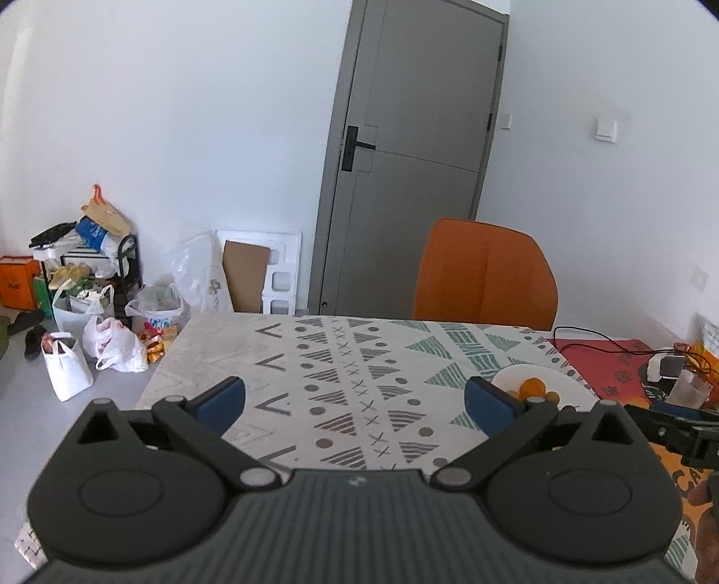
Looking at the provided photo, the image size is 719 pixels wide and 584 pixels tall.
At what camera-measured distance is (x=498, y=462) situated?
2.50 inches

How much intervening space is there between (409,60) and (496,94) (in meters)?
0.528

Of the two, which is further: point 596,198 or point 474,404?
point 596,198

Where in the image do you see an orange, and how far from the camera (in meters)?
(533, 387), 0.426 meters

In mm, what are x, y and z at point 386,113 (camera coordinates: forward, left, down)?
(1486, -143, -939)

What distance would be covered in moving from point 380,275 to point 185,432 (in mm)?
1815

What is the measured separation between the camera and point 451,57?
4.512 ft

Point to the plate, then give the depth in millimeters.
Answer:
[571, 387], 442 millimeters

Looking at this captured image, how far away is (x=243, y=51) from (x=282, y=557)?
71.06 inches

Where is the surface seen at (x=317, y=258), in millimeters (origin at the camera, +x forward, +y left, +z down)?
(1775, 211, -229)

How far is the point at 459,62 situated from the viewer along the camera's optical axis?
1.393 meters

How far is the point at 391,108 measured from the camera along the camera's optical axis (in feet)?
4.839

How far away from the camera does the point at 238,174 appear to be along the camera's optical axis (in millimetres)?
1511

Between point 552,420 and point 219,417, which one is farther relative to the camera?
point 219,417

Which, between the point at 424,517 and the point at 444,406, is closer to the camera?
the point at 424,517

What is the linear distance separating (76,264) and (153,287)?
560 mm

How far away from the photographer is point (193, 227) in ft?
5.188

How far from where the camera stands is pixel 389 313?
1978mm

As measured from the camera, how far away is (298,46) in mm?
1257
